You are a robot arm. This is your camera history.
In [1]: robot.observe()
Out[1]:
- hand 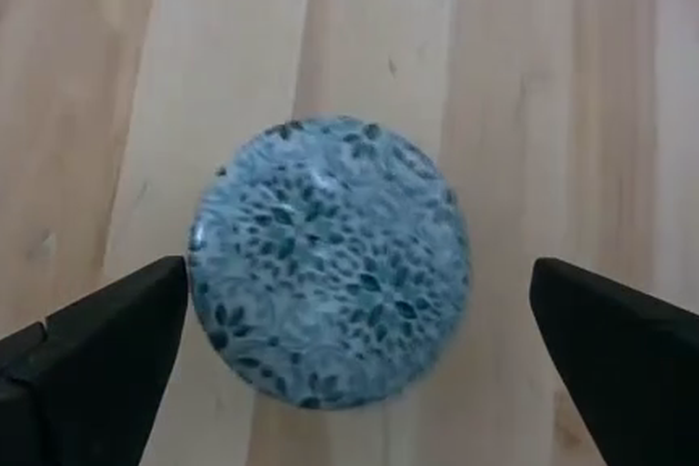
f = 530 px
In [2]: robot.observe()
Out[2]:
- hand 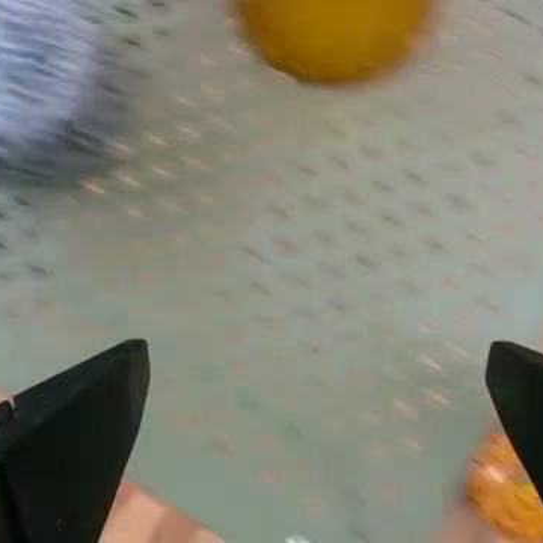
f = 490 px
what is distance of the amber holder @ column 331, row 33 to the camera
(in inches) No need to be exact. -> 6
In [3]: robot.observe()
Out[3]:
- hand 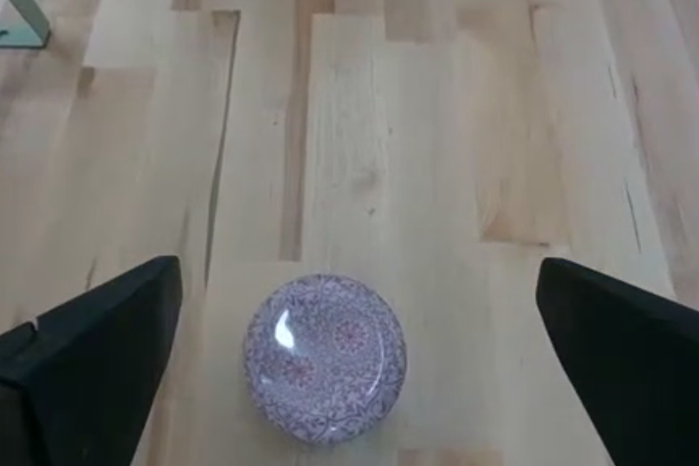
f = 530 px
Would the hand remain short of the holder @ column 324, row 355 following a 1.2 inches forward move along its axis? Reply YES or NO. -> YES
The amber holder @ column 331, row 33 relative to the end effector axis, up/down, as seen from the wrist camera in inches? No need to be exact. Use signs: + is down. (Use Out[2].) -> -3
